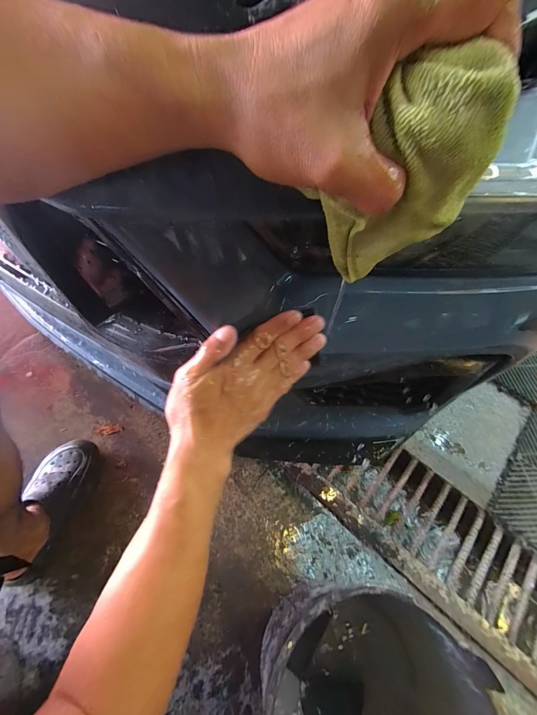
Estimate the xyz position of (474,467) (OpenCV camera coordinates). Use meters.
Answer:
(0.560, 0.299, 0.802)

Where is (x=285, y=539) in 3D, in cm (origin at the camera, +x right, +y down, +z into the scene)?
(3.9, 42.5, 68.7)

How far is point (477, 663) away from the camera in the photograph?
372 mm

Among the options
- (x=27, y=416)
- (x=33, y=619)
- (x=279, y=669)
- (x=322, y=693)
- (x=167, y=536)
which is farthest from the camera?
(x=27, y=416)

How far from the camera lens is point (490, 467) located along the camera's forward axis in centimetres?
80.7

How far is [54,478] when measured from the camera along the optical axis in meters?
0.652

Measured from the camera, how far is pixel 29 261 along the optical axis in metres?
0.421

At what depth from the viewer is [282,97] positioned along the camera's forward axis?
0.134m

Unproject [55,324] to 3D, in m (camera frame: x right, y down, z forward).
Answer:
(-0.487, -0.076, 0.674)

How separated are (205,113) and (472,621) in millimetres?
982

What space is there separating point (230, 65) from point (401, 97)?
8.0cm

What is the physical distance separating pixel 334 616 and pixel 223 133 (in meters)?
0.717

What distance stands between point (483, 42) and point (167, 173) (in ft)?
0.546

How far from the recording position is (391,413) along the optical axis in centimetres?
58.0

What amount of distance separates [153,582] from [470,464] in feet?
2.841

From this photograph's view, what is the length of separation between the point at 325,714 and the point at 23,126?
0.800 metres

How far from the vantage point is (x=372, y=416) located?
582 millimetres

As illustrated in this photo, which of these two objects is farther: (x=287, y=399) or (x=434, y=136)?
(x=287, y=399)

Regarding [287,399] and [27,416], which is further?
[27,416]

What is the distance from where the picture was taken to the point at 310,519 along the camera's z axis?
0.730 meters

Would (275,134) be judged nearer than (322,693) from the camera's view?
Yes

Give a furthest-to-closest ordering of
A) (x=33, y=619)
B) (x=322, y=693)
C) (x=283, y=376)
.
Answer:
(x=33, y=619) > (x=322, y=693) > (x=283, y=376)

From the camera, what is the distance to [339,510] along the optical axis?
747 millimetres
